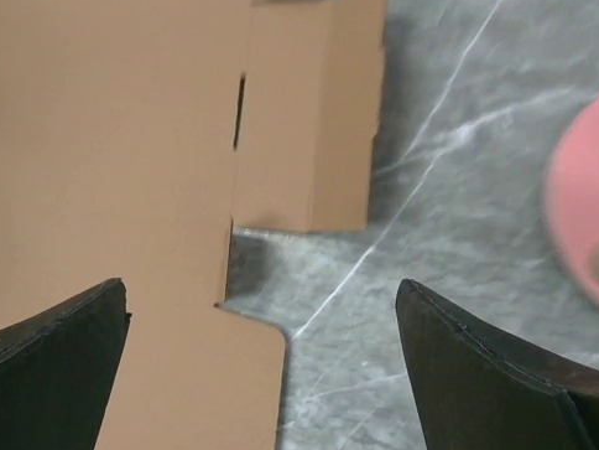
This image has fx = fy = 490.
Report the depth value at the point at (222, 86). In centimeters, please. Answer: 39.0 centimeters
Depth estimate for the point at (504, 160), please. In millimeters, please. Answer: 354 millimeters
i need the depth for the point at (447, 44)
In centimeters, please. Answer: 37.0 centimeters
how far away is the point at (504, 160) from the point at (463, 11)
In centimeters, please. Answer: 11.8 centimeters
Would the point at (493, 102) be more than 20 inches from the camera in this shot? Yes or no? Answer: no
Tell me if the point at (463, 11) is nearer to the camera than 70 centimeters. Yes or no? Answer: yes
